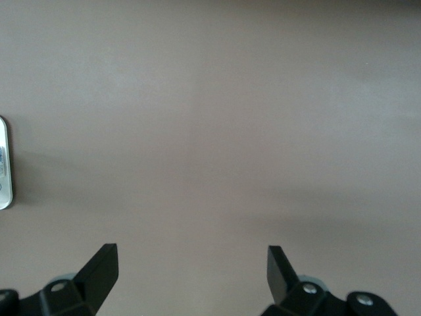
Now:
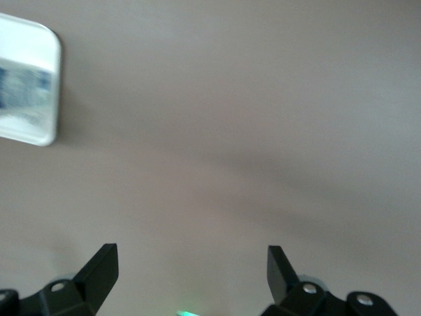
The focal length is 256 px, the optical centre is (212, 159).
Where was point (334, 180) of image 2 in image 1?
[258, 185]
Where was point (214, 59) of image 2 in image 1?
[128, 108]
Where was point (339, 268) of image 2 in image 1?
hidden
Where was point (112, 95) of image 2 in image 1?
[54, 154]
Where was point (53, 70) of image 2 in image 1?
[3, 145]
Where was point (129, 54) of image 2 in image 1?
[60, 119]
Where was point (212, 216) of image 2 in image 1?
[161, 241]
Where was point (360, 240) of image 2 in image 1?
[302, 236]
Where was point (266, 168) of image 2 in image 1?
[195, 187]
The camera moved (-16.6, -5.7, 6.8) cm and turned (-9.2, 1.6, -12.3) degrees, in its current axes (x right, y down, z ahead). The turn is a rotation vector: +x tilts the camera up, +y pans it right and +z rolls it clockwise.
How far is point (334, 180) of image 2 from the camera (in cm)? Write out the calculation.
Same point in image 1: (258, 185)
Lens distortion: small
With the camera's turn undone = (258, 185) rotated by (9.2, -1.6, 12.3) degrees = (248, 152)
Parallax in x = 248 - 334 = -86 px
Pixels from centre = 248 - 212 = 36 px
Depth = (focal length * move right - pixels from centre * move ahead) / parallax = (256 * (-16.6) - 36 * 6.8) / (-86) = (-4249.6 - 244.8) / (-86) = -4494.4 / (-86) = 52.3 cm
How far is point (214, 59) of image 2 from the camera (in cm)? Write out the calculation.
Same point in image 1: (128, 108)
Lens distortion: small
With the camera's turn undone = (128, 108) rotated by (9.2, -1.6, 12.3) degrees = (134, 44)
Parallax in x = 134 - 214 = -80 px
Pixels from centre = 134 - 212 = -78 px
Depth = (focal length * move right - pixels from centre * move ahead) / parallax = (256 * (-16.6) - (-78) * 6.8) / (-80) = (-4249.6 - (-530.4)) / (-80) = -3719.2 / (-80) = 46.5 cm
